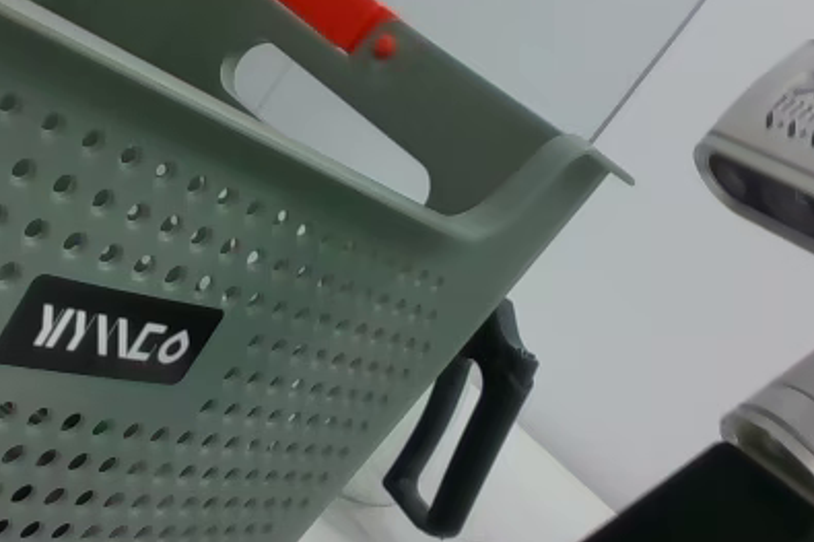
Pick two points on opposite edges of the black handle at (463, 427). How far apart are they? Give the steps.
Physical span ≈ 9.6 cm
Opposite edges: (413, 521), (516, 330)
Apparent span = √((516 − 413)² + (521 − 330)²) = 217 px
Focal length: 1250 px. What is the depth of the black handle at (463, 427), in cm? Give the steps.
Depth = focal length × physical span ÷ apparent span = 1250 × 9.6 ÷ 217 = 55.3 cm
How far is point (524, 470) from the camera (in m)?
0.855
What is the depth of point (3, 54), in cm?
20.3
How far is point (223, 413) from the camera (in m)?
0.310
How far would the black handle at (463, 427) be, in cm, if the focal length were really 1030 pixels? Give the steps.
Depth = focal length × physical span ÷ apparent span = 1030 × 9.6 ÷ 217 = 45.6 cm
